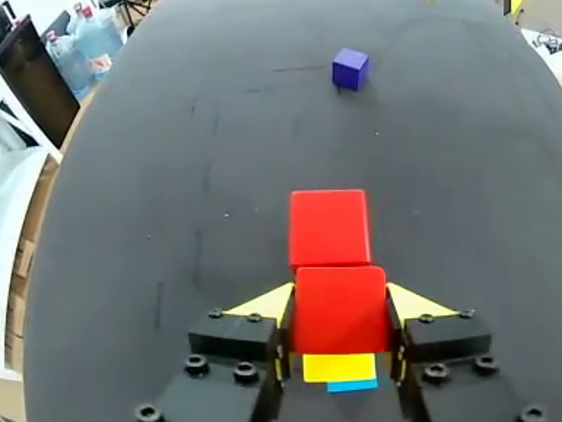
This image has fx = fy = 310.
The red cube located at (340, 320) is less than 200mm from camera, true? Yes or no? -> yes
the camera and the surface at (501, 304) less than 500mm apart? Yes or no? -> yes
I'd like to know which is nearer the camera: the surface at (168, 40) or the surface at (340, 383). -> the surface at (340, 383)
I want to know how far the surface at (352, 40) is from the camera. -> 349mm
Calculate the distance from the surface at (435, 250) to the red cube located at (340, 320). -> 163mm
